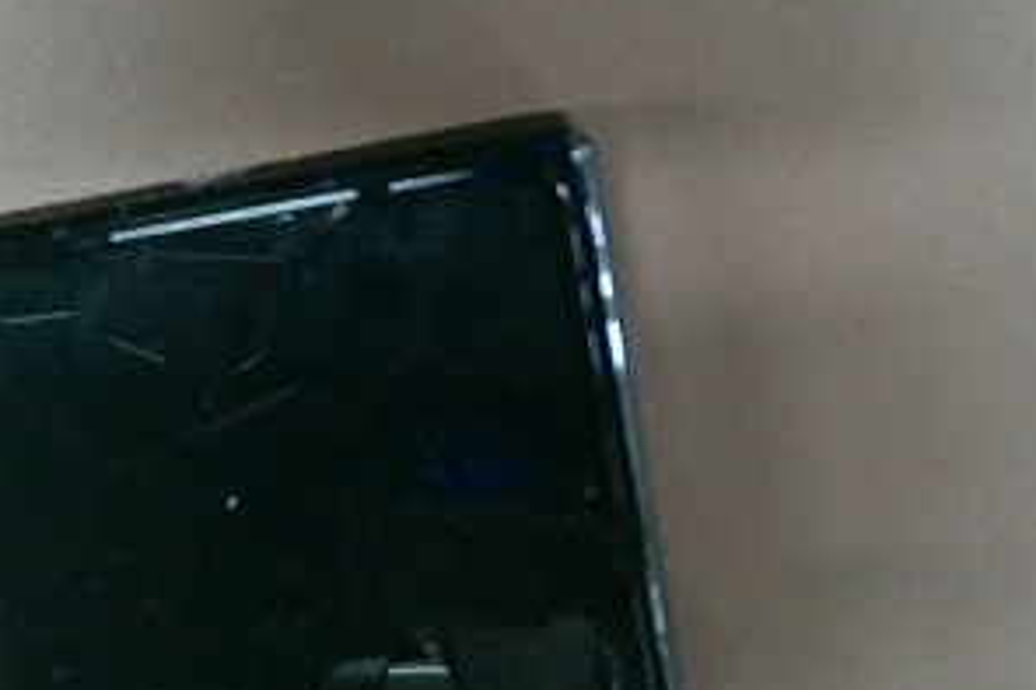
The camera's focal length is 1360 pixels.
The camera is 5.0 inches above the table.
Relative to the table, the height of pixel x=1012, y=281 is 0.0 inches.
